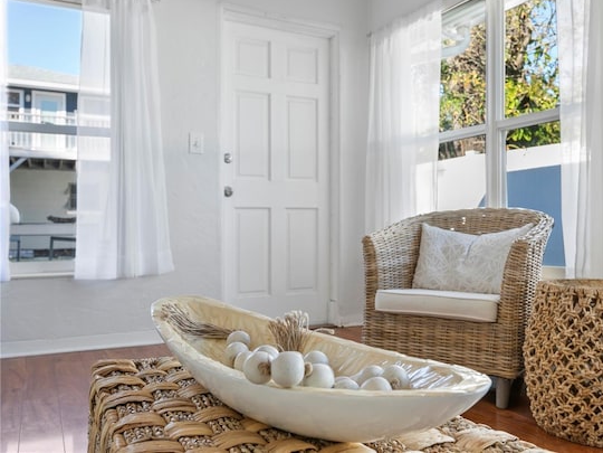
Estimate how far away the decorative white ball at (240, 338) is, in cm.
97.2
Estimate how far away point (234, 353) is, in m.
0.879
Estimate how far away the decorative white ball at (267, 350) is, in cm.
79.4
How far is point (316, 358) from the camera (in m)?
0.819
